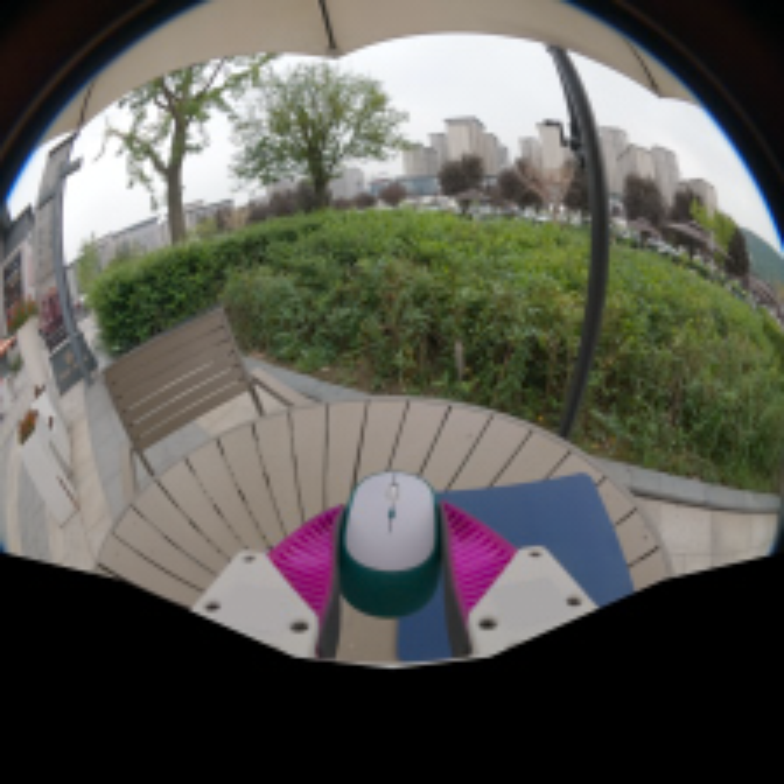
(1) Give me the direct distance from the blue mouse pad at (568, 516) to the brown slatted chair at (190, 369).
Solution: 98.6cm
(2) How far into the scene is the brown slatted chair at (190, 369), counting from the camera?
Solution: 79.0cm
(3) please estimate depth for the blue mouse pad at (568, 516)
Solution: 29.5cm
